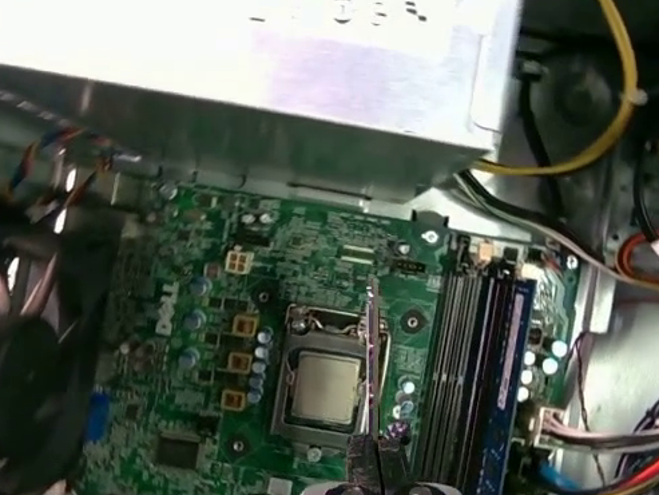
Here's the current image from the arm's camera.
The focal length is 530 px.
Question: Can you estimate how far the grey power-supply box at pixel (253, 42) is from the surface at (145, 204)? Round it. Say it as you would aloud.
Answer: six inches

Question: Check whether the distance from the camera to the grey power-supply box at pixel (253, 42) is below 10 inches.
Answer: yes

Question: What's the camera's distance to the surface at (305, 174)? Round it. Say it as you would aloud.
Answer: nine inches

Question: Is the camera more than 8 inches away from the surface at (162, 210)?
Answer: yes

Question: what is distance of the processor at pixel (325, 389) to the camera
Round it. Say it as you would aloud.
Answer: ten inches

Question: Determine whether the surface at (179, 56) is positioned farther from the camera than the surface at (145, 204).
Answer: no

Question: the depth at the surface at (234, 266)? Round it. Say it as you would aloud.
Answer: ten inches

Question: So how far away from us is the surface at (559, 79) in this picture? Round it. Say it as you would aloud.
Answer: eleven inches

